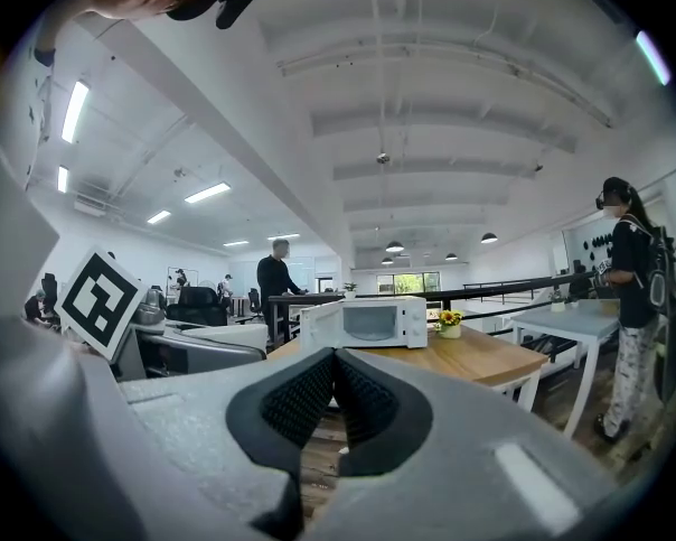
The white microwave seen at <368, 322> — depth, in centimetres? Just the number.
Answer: 106.3
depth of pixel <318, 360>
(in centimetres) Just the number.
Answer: 9.1
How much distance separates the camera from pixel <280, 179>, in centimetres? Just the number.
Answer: 157.4
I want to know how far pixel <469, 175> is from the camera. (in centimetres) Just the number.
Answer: 328.0
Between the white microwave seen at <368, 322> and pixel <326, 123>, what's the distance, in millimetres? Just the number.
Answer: 2951
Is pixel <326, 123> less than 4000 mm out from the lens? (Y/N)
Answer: Y
